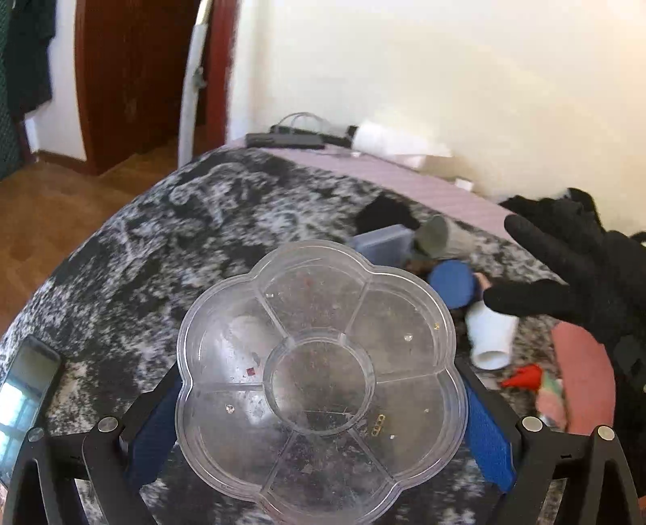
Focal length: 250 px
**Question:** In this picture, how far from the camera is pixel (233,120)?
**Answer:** 74.2 cm

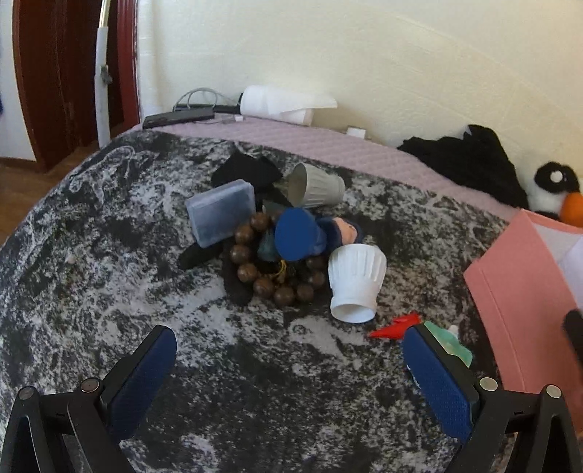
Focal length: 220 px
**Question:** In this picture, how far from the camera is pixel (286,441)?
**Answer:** 14.5 cm

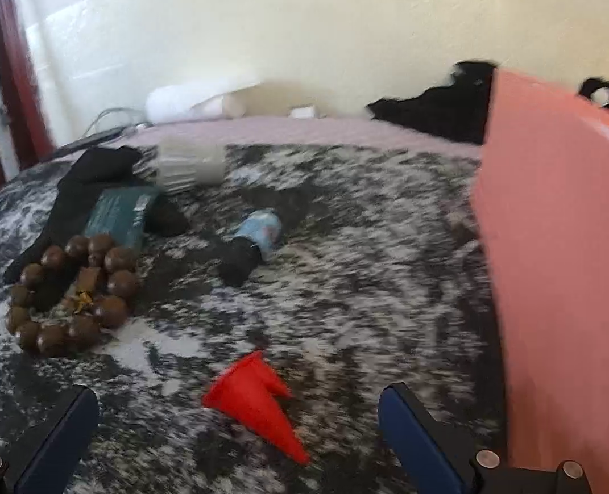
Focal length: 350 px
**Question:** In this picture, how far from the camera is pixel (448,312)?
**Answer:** 18.2 cm

